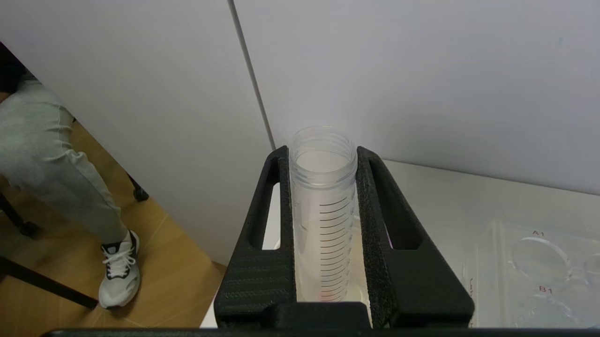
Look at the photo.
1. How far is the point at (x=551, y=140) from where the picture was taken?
10.3 in
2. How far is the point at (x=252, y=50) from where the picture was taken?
11.9 in
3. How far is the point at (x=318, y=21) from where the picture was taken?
10.0 in
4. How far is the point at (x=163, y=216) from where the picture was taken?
50.0 in
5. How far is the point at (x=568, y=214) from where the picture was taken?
10.9 in
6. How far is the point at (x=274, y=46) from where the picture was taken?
11.4 in
